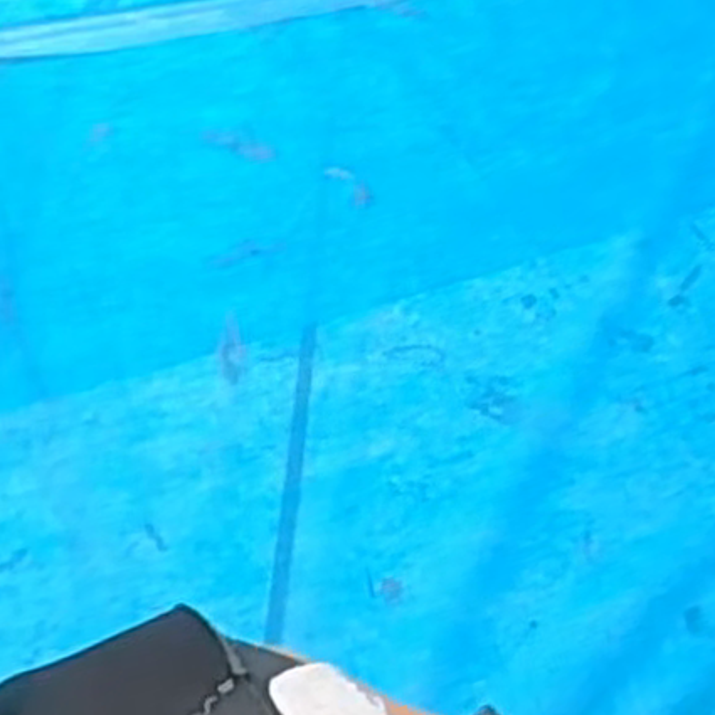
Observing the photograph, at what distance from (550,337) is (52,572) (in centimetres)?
27.3

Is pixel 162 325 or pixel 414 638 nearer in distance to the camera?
pixel 414 638

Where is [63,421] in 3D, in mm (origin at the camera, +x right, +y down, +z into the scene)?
(-137, 30, 588)

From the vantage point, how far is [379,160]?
73.7 centimetres

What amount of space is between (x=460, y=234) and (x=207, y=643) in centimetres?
40.6

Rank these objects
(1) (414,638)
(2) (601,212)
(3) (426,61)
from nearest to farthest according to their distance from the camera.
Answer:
(1) (414,638) < (2) (601,212) < (3) (426,61)

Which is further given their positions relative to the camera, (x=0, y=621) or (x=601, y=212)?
(x=601, y=212)

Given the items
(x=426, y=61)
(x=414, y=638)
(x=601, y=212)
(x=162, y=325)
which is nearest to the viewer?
(x=414, y=638)

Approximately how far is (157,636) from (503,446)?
27.3 centimetres

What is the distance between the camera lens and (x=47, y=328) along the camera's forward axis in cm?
62.8

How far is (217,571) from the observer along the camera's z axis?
52.9 centimetres

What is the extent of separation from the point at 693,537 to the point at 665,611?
1.75 inches

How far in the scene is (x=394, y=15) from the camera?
2.799 feet

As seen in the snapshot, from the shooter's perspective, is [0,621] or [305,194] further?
[305,194]

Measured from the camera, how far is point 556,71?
81.0 cm

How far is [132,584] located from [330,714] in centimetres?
28.1

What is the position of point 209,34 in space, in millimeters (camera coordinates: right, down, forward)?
(-99, -218, 836)

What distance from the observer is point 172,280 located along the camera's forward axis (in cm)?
65.7

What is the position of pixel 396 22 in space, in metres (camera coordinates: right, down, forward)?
(0.028, -0.232, 0.846)

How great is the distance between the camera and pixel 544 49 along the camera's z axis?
82.8 centimetres

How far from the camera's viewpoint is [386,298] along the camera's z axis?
65.0 centimetres

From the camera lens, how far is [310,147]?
2.449ft

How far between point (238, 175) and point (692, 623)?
37.5 centimetres
